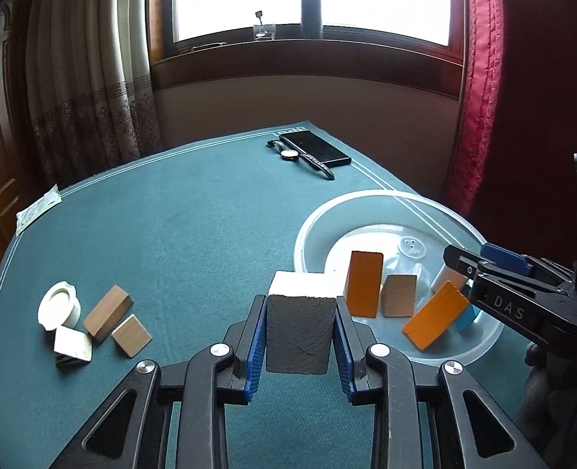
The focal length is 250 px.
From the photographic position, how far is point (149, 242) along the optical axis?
28.0cm

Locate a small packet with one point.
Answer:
(38,209)

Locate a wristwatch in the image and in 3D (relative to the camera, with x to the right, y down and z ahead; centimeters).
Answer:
(294, 155), at (1.1, -14.0, 42.9)

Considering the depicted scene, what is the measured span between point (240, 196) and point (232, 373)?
29.9cm

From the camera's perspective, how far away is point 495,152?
384 millimetres

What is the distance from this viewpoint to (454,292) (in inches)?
6.71

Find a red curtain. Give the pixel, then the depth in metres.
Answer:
[480,83], 0.370 metres

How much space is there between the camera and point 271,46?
577 mm

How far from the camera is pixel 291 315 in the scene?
103 millimetres

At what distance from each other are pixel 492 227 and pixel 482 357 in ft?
1.535

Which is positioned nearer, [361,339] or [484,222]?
[361,339]

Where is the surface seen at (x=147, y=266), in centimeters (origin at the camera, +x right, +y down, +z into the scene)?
(-16.0, 3.6, 25.0)

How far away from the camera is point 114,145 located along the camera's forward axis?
0.712m

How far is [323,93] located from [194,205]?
536 millimetres

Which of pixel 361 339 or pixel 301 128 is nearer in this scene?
pixel 361 339

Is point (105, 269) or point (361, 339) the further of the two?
point (105, 269)

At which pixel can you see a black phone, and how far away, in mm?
(316, 147), 453 mm

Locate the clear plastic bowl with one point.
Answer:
[383, 194]

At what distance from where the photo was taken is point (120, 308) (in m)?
0.196

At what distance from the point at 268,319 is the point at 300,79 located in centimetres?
72.0

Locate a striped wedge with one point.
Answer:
(72, 345)

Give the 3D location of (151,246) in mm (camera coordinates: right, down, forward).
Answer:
(-169, 14, 275)

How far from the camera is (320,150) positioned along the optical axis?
0.443 m
